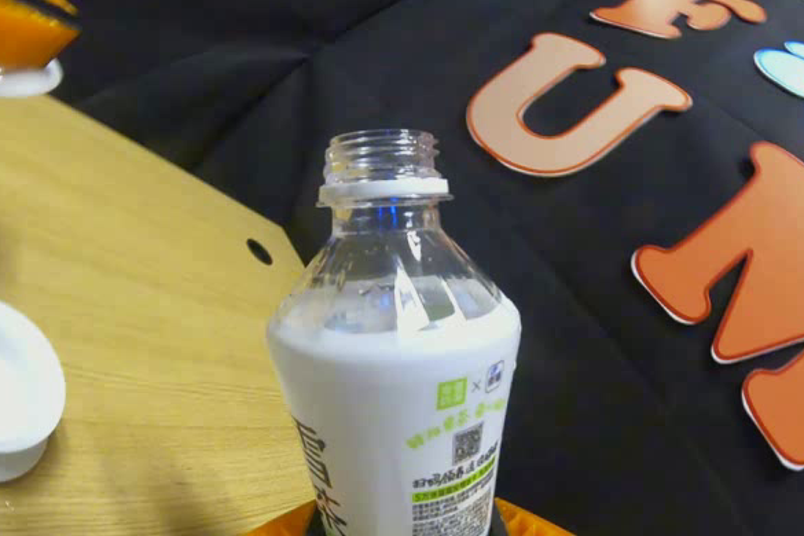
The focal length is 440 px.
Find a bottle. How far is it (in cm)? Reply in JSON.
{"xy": [392, 330], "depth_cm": 8.2}
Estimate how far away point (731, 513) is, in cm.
34.0
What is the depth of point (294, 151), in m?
0.755
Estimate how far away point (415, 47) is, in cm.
68.3
